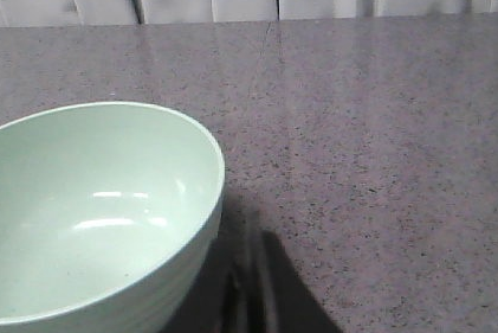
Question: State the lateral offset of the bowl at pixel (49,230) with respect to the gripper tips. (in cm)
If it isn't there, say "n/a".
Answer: left: 14.1 centimetres

